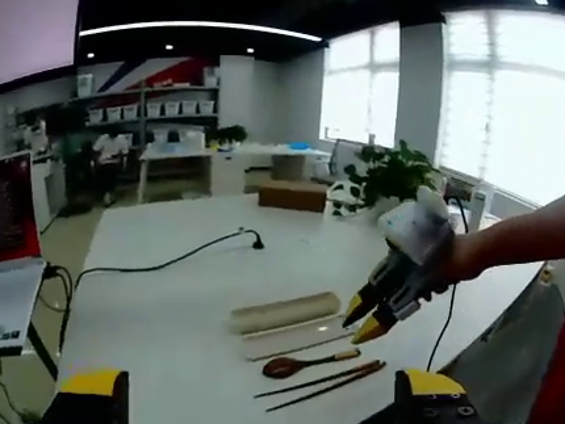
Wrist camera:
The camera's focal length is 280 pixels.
[request] Tell me the distance from the camera to the brown box @ column 293, row 196. In inches, please.
[reply] Approximately 48.4 in
[request] Tell me the distance from the camera to the point at column 482, row 155. In inches, please.
[reply] Approximately 83.3 in
[request] Tell me the distance from the camera to the case @ column 284, row 313. In inches, please.
[reply] Approximately 21.4 in
[request] Tell me the distance from the camera to the point at column 61, row 192. In inches, please.
[reply] Approximately 132.9 in
